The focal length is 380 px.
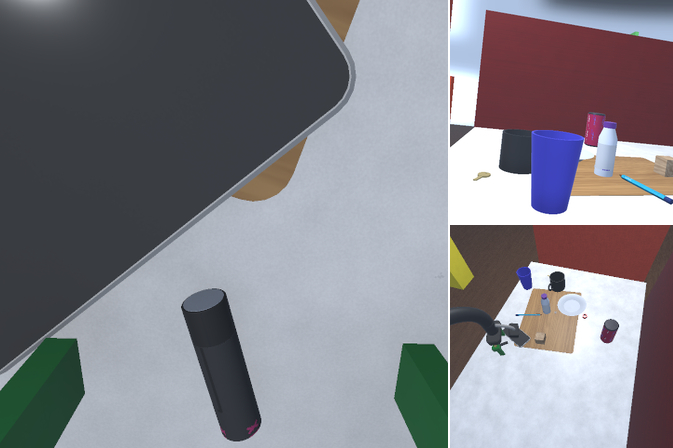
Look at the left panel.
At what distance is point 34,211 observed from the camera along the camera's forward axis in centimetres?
11.2

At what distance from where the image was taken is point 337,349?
0.422 feet

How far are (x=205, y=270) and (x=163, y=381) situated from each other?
47 millimetres

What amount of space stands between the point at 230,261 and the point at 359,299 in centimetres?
4.4

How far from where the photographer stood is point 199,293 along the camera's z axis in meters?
0.12

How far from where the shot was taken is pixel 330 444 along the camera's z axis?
5.58 inches

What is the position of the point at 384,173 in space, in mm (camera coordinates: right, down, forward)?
(47, -15, 109)

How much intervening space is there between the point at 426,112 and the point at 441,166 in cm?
1.6

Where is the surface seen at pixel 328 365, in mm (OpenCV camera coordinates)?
(36, 49, 131)

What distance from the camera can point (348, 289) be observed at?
0.398 feet

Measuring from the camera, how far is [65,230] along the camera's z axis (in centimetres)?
11.3

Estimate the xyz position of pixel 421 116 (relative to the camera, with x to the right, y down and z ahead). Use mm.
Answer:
(55, -30, 103)

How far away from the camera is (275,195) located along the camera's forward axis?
114mm

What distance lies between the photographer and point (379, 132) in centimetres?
10.6

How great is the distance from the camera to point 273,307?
126mm

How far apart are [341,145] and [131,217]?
0.06m

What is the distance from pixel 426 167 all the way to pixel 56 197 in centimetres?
10.6
